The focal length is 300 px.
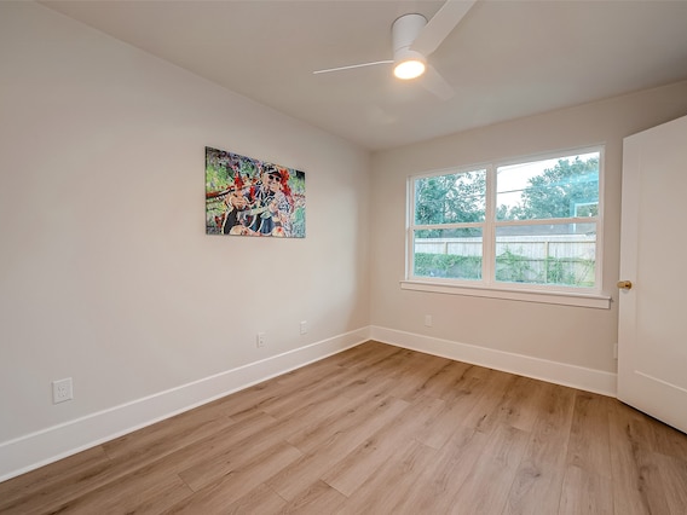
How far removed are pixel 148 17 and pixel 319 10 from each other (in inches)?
38.5

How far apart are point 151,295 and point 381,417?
183cm

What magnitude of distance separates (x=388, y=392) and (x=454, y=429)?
2.08 ft

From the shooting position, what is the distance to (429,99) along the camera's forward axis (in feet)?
8.50

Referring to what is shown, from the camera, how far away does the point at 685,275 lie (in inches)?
81.2

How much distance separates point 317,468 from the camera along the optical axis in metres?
1.66

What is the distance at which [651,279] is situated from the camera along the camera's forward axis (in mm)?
2240

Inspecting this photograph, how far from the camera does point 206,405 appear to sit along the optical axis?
2301 mm

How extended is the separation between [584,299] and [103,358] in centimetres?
368

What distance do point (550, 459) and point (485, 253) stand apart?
6.36 feet

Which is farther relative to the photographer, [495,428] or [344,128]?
[344,128]

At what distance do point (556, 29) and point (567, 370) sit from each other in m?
2.63

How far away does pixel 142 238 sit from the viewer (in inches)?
79.0

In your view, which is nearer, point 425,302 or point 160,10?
point 160,10

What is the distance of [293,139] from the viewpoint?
2984mm

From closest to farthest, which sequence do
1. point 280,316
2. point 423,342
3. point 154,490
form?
point 154,490, point 280,316, point 423,342

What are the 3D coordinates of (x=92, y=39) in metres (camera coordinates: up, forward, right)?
(1.30, 1.78, -1.50)

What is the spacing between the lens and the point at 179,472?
1.62 meters

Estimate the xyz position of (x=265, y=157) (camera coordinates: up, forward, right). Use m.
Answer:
(0.90, 2.73, -0.71)

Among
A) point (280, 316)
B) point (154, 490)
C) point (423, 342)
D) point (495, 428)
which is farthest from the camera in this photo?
point (423, 342)

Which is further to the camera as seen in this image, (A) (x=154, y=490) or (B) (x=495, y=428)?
(B) (x=495, y=428)

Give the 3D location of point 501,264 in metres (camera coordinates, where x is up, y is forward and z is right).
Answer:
(-0.07, 3.18, 1.63)

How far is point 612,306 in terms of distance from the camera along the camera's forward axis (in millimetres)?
2573
